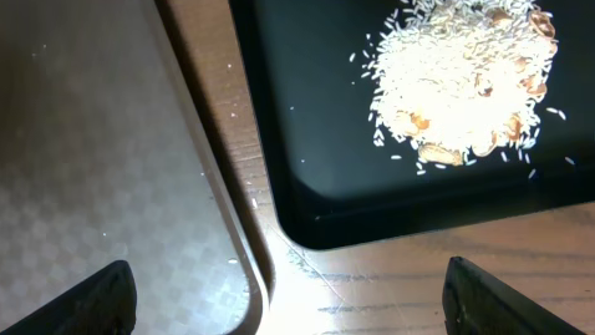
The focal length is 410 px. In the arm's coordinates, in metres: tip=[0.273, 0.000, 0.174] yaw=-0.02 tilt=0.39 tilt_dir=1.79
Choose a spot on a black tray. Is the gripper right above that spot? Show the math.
Black tray: pixel (298, 111)
Where the gripper would land: (308, 183)
Error right in the image ≈ -0.007 m
Error up in the image ≈ 0.049 m
Image right, in the arm's axes = (cos(yaw), sin(yaw)) = (cos(-0.02), sin(-0.02)) = (1.000, -0.020)
Image up, in the arm's axes = (-sin(yaw), cos(yaw)) = (0.020, 1.000)
Move = error right * image right + error up * image up = -0.007 * (1.000, -0.020) + 0.049 * (0.020, 1.000) = (-0.006, 0.049) m
Target = tip + move = (0.273, 0.000) + (-0.006, 0.049) = (0.267, 0.049) m
Distance to move = sqrt((-0.006)^2 + 0.049^2) = 0.049 m
Lined up (within 0.02 m)? 0.049 >= 0.02, so no
